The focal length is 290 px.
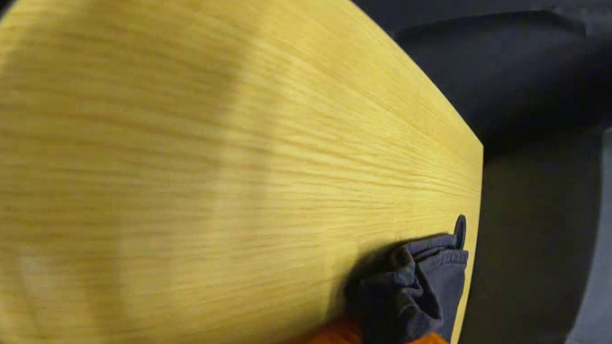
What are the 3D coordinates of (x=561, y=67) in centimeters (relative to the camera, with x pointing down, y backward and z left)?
(-19.2, -27.1, -35.2)

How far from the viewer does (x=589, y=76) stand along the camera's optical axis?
23.7cm

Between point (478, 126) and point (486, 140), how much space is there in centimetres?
3.1

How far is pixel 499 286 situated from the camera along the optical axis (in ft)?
1.01

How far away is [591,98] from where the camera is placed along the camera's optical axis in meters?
0.23

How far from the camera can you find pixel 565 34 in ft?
0.82

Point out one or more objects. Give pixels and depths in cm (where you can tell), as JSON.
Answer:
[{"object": "wooden table", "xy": [196, 165]}, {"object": "booth wall", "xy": [575, 93], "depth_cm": 25.8}, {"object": "jeans", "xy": [409, 285]}]

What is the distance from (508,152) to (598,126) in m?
0.14

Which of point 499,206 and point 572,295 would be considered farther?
point 499,206

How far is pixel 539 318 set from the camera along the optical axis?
0.788 ft

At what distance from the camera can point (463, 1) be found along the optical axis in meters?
0.33

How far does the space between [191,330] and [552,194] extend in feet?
1.33

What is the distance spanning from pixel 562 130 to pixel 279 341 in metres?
0.42

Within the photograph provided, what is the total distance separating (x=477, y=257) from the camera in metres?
0.35

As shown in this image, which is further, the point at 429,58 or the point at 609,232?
the point at 429,58

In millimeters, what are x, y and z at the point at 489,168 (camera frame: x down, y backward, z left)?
(-10, -360, -265)

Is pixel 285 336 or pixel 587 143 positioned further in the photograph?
pixel 587 143

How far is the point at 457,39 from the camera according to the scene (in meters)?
0.38
